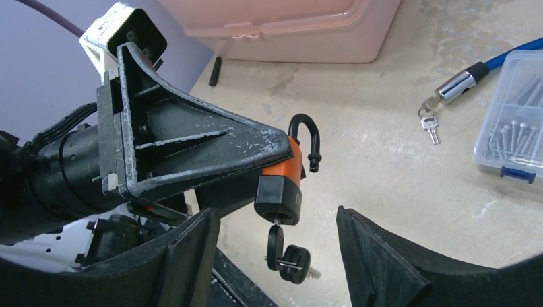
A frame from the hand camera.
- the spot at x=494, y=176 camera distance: 309 millimeters
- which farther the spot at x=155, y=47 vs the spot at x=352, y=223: the spot at x=155, y=47
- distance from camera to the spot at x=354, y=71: 478 millimeters
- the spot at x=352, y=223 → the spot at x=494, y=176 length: 286 millimeters
